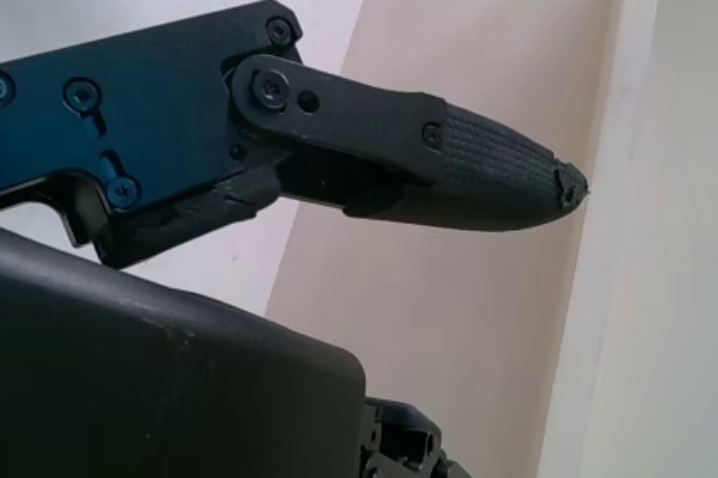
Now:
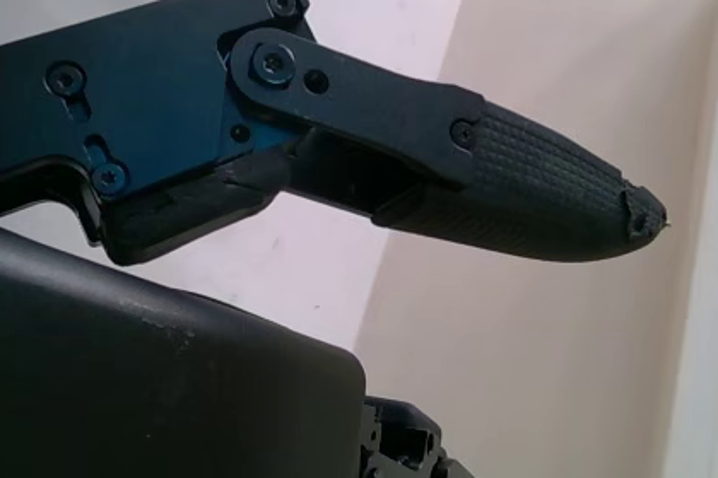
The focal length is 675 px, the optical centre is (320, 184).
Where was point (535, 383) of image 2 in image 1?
[444, 324]
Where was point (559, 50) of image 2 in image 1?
[472, 5]
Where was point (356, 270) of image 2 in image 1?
[273, 223]
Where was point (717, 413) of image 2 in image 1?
[602, 347]
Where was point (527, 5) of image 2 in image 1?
out of view
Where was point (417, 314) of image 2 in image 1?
[334, 262]
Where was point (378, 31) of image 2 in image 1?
out of view
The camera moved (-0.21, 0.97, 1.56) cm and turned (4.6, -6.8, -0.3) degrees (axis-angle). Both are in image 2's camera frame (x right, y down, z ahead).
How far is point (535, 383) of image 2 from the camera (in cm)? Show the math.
Match in image 1: (444, 324)
Lens distortion: small
Corrected for the turn = (444, 324) rotated by (-4.6, 6.8, 0.3) degrees = (532, 388)
Disparity in y = 388 - 383 = 5 px, too small to triangulate
Depth by eye ~ 87.7 cm
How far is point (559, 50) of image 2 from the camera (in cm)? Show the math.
Match in image 1: (472, 5)
Lens distortion: small
Corrected for the turn = (472, 5) rotated by (-4.6, 6.8, 0.3) degrees = (556, 58)
Disparity in y = 58 - 50 = 8 px, too small to triangulate
Depth by eye ~ 104.8 cm
